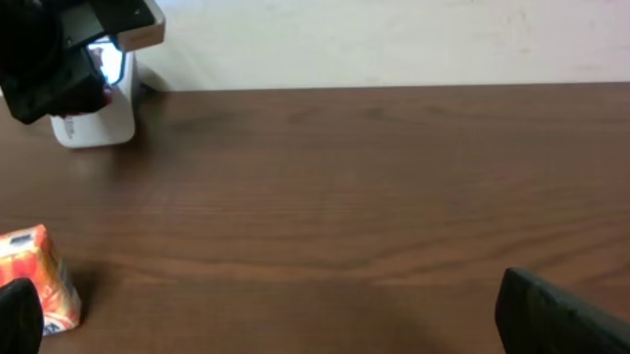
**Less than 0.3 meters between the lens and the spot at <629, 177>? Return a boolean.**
False

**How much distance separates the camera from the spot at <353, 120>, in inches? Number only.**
21.1

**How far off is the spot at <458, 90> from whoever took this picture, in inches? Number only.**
23.8

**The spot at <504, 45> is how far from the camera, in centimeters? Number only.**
59.5

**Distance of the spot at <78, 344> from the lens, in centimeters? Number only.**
27.5

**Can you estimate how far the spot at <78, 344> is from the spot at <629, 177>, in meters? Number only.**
0.478

